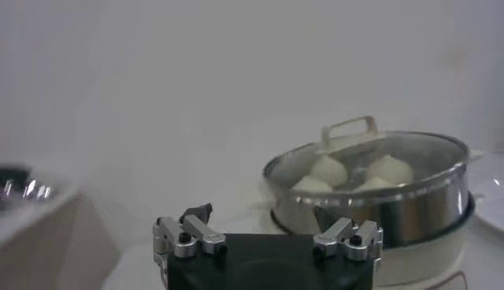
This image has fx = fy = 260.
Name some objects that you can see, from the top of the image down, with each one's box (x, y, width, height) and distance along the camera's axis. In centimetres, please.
1. shiny metal object: [263, 128, 206, 120]; 29.1 cm
2. white steamed bun: [309, 155, 39, 33]; 49.8 cm

